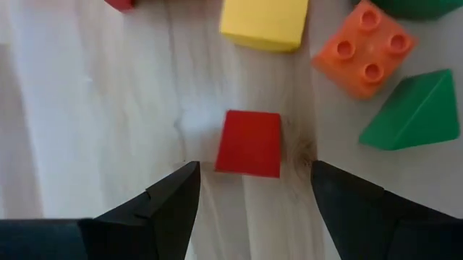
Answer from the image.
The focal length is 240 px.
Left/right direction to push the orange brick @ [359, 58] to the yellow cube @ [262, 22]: left.
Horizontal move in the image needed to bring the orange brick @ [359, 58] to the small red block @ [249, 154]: left.
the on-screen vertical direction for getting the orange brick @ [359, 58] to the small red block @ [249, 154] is down
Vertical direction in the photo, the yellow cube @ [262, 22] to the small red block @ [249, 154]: down.
